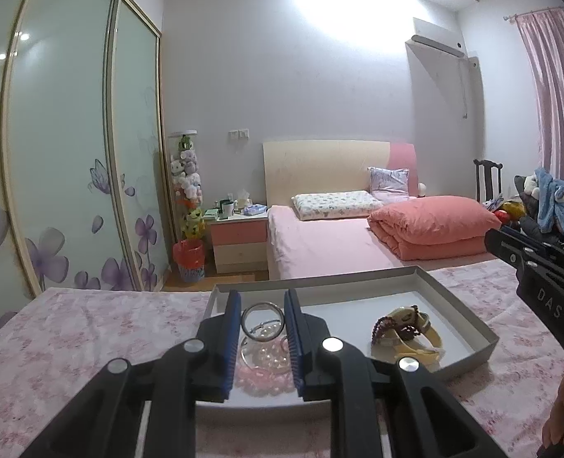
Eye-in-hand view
1. What is the true 3D distance from the flowered pink tabletop at (70, 338) to the shallow grey tray at (466, 318) (centimeters)?
54.5cm.
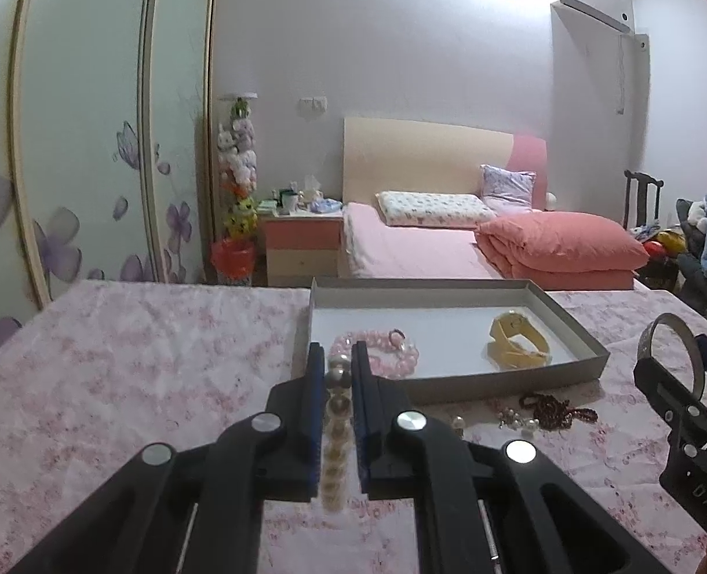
2. What is the true 3D distance from the point at (447, 125) to the point at (232, 439) (centimeters)?
240.0cm.
